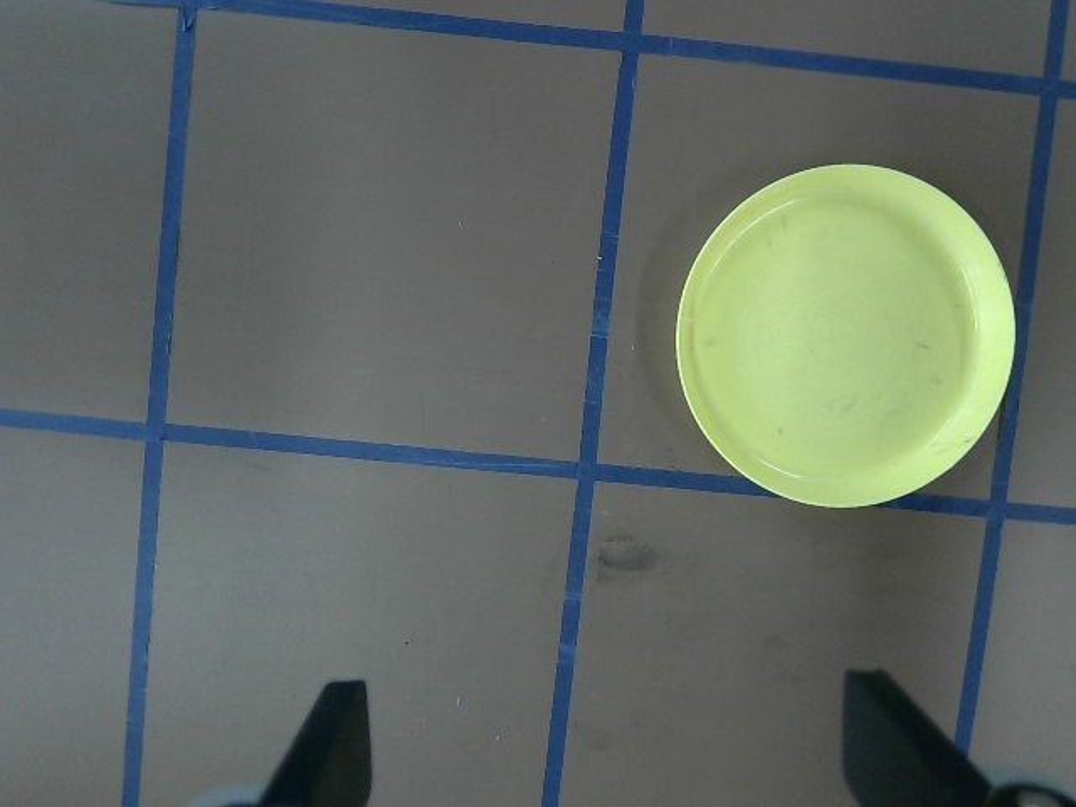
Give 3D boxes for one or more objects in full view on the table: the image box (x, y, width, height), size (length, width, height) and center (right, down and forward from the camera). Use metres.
- yellow-green plate: [676, 165, 338, 341], [0.182, 0.178, 0.015], [0.169, -0.036, 0.430] m

